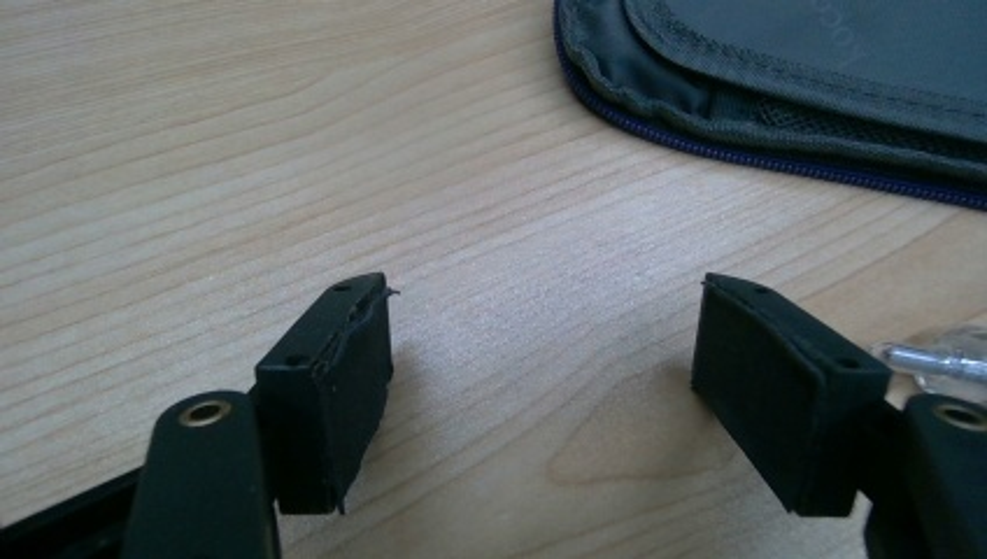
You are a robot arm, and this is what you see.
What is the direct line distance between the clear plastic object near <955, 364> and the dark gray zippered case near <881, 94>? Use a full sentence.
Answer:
As the crow flies, the clear plastic object near <955, 364> to the dark gray zippered case near <881, 94> is 7.6 cm.
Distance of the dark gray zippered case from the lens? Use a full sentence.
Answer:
The depth at the dark gray zippered case is 13.6 cm.
